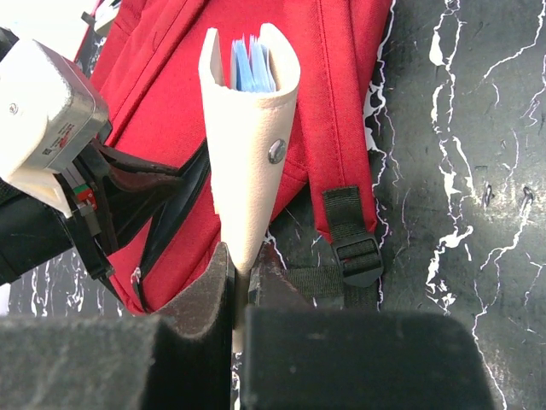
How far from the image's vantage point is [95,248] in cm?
22.4

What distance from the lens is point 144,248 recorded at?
0.32 m

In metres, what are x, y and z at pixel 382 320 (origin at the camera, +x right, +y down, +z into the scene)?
(0.010, 0.010, 0.033)

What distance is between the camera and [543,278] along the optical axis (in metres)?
0.22

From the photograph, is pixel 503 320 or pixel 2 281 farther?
pixel 503 320

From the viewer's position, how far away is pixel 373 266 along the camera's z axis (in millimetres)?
263

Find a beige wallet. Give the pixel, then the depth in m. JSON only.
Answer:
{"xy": [250, 128], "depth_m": 0.090}

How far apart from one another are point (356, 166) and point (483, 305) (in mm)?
121

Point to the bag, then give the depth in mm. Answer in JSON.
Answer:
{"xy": [161, 112], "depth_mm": 344}

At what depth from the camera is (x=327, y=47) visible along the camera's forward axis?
0.823ft

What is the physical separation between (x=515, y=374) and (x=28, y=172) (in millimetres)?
285

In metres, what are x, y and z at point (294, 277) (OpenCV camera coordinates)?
(0.019, 0.062, 0.320)

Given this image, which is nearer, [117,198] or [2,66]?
[2,66]

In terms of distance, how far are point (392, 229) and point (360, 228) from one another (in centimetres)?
3.1

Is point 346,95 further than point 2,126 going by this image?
Yes

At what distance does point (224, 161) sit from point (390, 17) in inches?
10.60

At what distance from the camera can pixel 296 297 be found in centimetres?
8.9

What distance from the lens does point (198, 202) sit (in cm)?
30.6

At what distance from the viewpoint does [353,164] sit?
25.9cm
